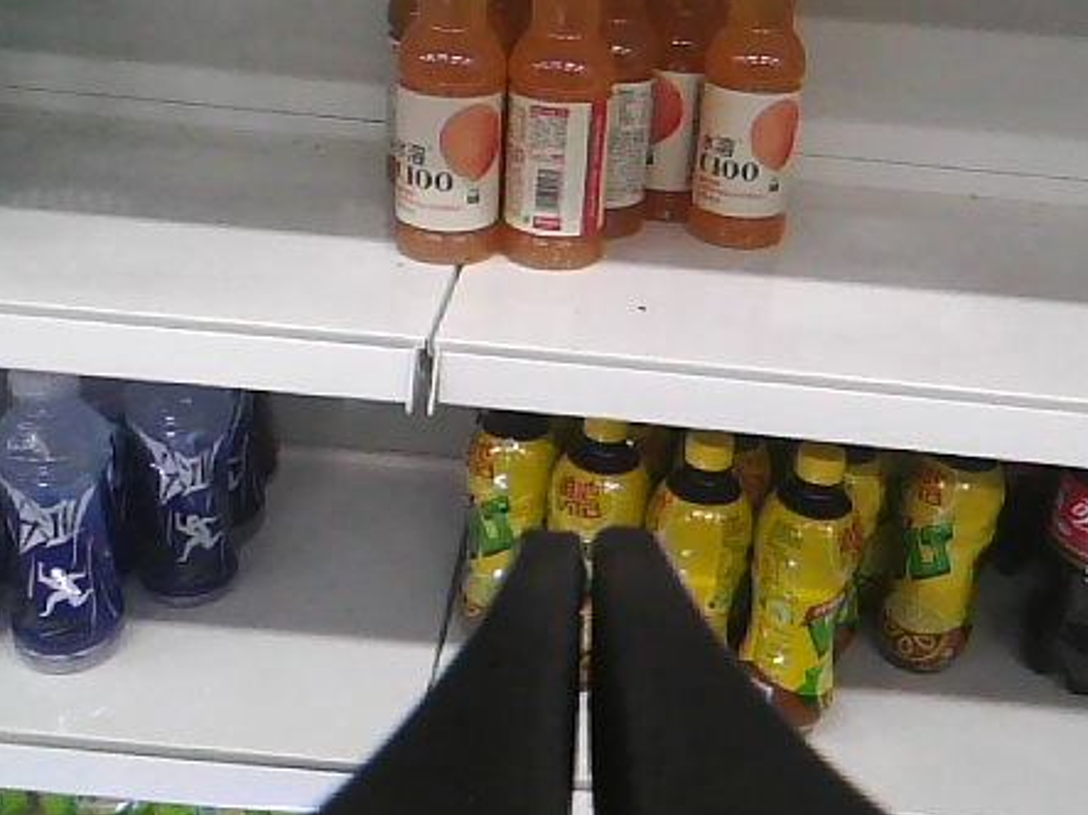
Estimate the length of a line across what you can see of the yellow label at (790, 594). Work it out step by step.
Real span ≈ 5.3 cm
Opposite edges: (756, 589), (840, 603)
Apparent span = √((840 − 756)² + (603 − 589)²) = 85 px
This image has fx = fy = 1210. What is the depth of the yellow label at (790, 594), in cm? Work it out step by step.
Depth = focal length × real span / apparent span = 1210 × 5.3 / 85 = 75.4 cm
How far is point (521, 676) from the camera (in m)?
0.087
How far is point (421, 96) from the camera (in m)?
0.701
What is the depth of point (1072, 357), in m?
0.684
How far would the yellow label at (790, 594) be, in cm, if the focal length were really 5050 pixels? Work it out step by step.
Depth = focal length × real span / apparent span = 5050 × 5.3 / 85 = 314.9 cm
